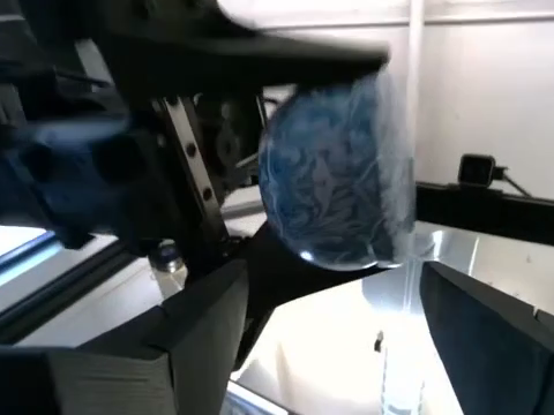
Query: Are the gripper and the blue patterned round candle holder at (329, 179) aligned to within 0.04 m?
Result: yes
